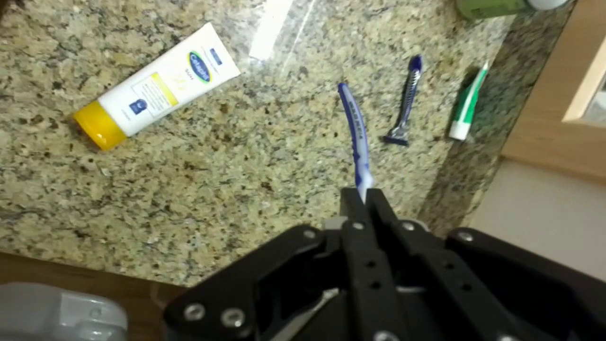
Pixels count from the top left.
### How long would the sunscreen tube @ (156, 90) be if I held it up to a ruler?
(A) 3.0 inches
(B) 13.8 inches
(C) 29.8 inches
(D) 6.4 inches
D

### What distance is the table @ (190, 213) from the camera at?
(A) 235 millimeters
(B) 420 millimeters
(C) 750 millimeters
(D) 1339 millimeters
B

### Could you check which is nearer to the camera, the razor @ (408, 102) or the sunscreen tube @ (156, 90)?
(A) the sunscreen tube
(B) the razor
A

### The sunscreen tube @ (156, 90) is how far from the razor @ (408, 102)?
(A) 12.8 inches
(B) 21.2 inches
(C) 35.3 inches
A

